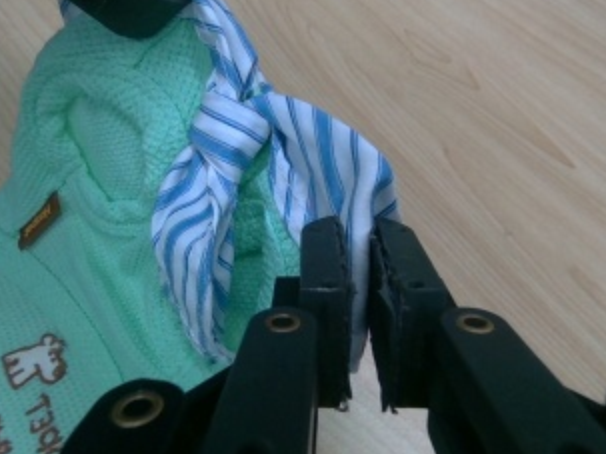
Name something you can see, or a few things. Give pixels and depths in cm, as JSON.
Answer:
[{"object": "green fabric", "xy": [15, 287], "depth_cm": 19.8}]

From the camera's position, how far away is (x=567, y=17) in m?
0.289

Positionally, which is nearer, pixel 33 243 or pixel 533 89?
pixel 33 243

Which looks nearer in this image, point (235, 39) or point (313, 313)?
point (313, 313)

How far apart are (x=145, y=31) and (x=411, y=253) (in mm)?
91

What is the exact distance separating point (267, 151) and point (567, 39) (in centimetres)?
27.7

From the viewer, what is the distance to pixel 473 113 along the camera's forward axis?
25.3cm

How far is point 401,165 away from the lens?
0.236 m

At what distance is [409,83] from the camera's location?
259 millimetres

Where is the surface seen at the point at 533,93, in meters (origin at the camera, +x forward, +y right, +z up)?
(0.261, 0.141, 0.082)

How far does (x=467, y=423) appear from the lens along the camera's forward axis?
60mm

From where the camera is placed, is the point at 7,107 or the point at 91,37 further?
the point at 7,107

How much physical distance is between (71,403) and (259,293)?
0.128 m

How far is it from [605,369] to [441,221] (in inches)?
3.99

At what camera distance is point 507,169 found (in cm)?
23.8

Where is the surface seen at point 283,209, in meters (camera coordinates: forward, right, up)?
(0.099, -0.004, 0.004)

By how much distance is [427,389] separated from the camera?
0.073 meters

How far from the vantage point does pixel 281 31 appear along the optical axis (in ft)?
0.889
